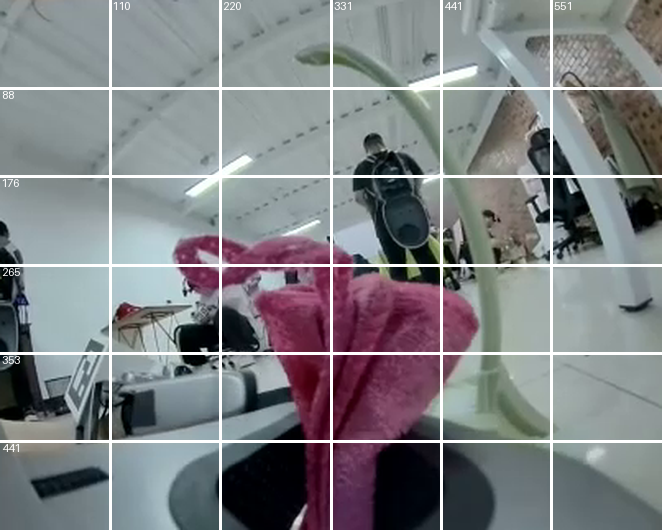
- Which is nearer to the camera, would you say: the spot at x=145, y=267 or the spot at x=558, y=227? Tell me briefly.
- The spot at x=558, y=227 sits closer.
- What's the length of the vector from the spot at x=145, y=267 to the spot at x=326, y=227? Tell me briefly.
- roughly 4.44 m
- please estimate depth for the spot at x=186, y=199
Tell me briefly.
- I'd estimate 4.23 m.
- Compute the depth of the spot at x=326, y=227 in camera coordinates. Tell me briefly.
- Approximately 6.61 m.
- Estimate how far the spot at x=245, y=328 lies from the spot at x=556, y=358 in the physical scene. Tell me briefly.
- I'd say 1.91 m.
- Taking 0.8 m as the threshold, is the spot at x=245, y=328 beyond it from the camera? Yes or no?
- yes
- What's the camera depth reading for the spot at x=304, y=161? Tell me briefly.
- Looks like 4.41 m.
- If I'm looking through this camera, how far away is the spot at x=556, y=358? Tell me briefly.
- Around 0.30 m.
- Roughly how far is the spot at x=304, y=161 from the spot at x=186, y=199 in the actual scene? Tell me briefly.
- It's about 2.32 m.
